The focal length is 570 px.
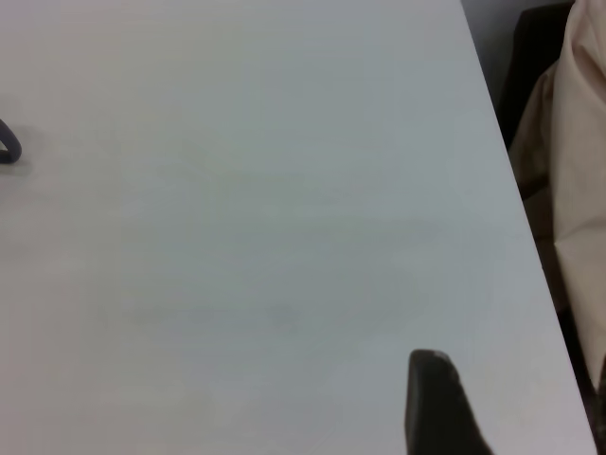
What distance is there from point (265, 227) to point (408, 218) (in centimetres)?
13.9

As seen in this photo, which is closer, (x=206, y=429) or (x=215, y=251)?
(x=206, y=429)

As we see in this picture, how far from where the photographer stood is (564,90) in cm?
64.1

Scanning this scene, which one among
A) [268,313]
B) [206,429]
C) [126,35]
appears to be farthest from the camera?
[126,35]

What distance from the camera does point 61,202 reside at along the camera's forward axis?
0.550 meters

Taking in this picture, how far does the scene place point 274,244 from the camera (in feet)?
1.762

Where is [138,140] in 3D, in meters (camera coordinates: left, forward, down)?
(0.163, 0.593, -0.094)

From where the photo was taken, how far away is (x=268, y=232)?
543 mm

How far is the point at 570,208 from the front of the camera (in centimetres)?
63.1

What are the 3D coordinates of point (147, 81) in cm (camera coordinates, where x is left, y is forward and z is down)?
(16.5, 63.6, -16.5)

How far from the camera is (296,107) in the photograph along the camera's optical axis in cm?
62.8

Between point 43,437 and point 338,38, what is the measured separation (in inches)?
20.42

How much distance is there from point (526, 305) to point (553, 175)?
0.217 metres

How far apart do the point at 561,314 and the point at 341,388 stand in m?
0.294

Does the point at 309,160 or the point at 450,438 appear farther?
the point at 309,160

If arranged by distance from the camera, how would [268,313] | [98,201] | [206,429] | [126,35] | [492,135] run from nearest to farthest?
[206,429]
[268,313]
[98,201]
[492,135]
[126,35]

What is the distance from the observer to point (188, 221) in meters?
0.546

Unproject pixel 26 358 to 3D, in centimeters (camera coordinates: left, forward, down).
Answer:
(22.0, 47.0, 10.2)

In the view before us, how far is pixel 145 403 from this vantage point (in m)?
0.456

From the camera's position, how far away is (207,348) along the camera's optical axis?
0.481 metres

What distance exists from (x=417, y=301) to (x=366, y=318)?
4.9 centimetres

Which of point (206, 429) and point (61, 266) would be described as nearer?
point (206, 429)

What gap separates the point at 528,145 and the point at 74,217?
57.7cm
